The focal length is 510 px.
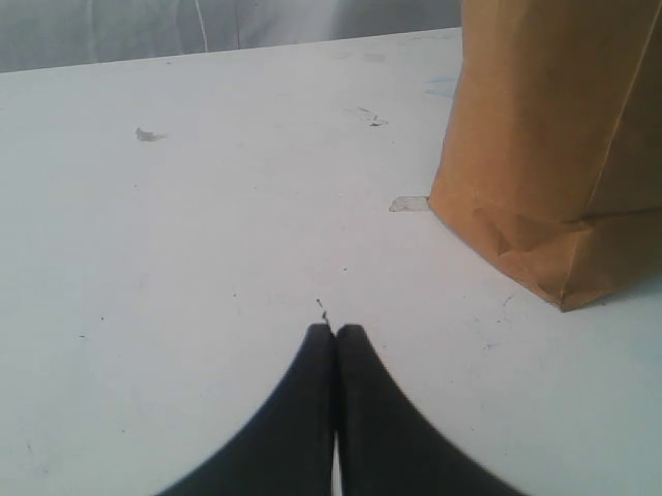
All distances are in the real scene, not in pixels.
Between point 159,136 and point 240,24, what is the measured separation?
1.074ft

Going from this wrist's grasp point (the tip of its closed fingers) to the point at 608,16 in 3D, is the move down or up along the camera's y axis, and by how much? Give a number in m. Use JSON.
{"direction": "up", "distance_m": 0.127}

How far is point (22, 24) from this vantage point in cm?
66.6

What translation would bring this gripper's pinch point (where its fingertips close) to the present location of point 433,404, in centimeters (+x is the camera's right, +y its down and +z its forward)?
(5.4, 6.3, 15.1)

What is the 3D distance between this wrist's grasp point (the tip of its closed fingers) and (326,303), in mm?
209

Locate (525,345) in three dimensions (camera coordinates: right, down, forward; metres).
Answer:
(0.116, 0.071, 0.303)

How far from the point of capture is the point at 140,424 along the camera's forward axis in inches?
10.27

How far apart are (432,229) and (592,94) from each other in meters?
0.159

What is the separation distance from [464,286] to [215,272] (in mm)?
169

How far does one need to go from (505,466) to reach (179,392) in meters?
0.169

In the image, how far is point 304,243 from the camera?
375 mm

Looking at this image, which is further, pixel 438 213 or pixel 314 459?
pixel 438 213

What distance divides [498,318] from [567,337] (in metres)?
0.040

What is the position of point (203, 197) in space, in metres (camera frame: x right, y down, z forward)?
(-0.104, -0.023, 0.421)

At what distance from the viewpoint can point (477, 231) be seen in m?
0.349

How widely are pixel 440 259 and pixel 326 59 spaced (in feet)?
1.322

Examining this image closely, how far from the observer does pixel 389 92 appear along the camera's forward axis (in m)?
0.591

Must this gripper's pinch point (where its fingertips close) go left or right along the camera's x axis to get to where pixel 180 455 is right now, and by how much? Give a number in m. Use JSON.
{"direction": "left", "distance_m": 0.074}

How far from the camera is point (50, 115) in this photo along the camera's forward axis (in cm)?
53.8

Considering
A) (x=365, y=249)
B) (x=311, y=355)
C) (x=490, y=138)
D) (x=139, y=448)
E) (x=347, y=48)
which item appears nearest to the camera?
(x=311, y=355)

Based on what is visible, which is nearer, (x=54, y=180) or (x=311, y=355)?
(x=311, y=355)

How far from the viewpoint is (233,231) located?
1.265 feet

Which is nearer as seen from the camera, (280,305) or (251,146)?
(280,305)

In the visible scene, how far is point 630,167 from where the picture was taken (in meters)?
0.278

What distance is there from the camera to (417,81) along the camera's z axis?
61.9 cm

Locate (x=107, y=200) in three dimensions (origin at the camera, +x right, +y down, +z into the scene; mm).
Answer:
(-181, -20, 416)

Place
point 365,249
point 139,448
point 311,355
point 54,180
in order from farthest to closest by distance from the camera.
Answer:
1. point 54,180
2. point 365,249
3. point 139,448
4. point 311,355
